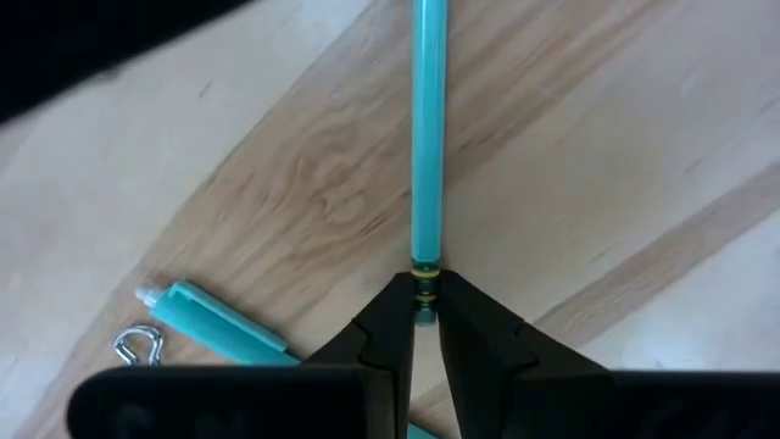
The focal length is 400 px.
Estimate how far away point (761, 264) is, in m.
0.105
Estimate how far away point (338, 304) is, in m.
0.118
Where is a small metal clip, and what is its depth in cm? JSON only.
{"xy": [144, 329], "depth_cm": 12.5}
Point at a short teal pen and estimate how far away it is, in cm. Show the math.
Location: (183, 305)
Edges: (206, 346), (229, 307)
Size in pixels = √((229 - 206)² + (346 - 307)²) = 45 px
Physical size ≈ 1.3 cm
Distance from the camera = focal length · physical size / size in pixels = 400 · 1.3 / 45 = 11.6 cm
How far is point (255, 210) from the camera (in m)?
0.111
